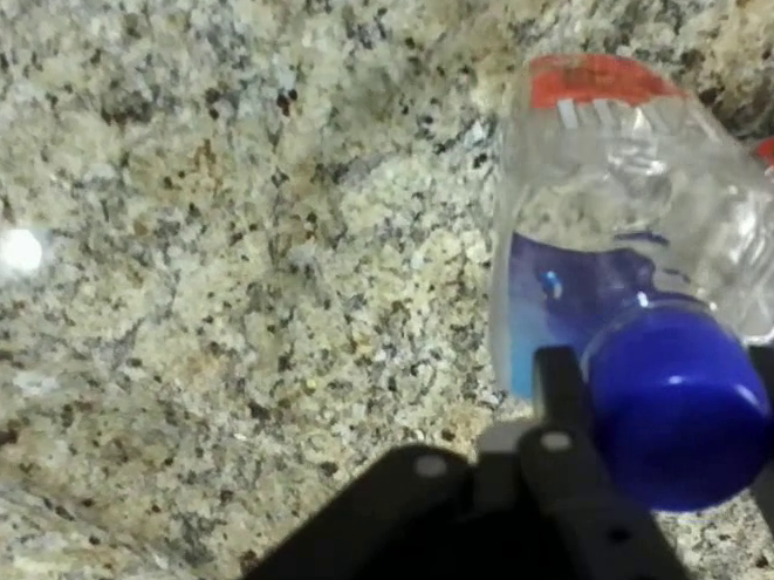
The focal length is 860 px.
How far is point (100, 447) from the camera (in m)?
0.338
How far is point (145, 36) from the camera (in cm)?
31.5
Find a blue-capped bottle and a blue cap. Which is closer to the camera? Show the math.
Blue-capped bottle: at (620, 216), depth: about 19.5 cm
Blue cap: at (686, 421), depth: about 14.2 cm
Depths: 14.2 < 19.5
Answer: blue cap
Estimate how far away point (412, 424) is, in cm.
38.2
